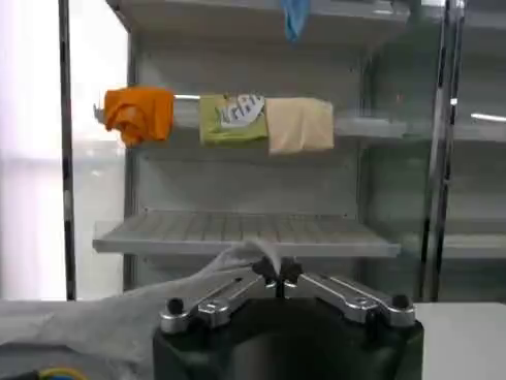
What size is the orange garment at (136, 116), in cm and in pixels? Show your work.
Physical size ≈ 18.4 cm
Opposite edges: (104, 116), (172, 116)
Size in pixels = 172 − 104 = 68 px
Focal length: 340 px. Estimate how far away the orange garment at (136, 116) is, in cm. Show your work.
Depth = focal length × physical size / size in pixels = 340 × 18.4 / 68 = 92.0 cm
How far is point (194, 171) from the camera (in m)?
1.339
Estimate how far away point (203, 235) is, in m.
1.051
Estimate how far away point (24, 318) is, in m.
0.394
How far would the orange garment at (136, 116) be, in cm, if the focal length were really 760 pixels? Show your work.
Depth = focal length × physical size / size in pixels = 760 × 18.4 / 68 = 205.6 cm
